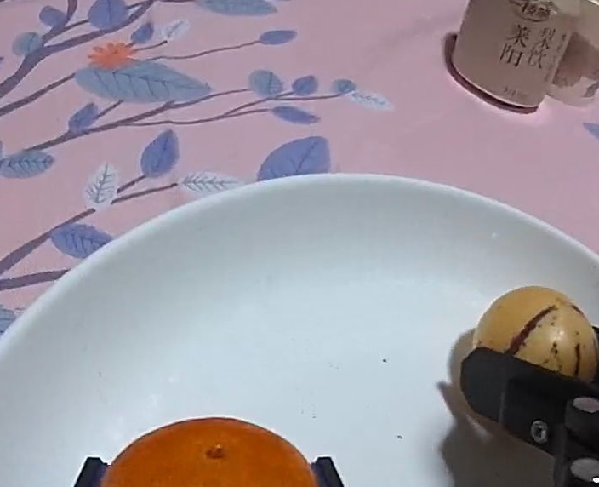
Input: How far away from the viewer does the point at (301, 39) sit, in cm?
Output: It's about 30.1 centimeters away.
Input: From the point at (165, 433), how far is the point at (301, 39), in cm?
Output: ~26.3 centimeters
Input: Distance between the point at (414, 164) and the point at (241, 167) please
[cm]
Output: I get 8.2 centimeters.
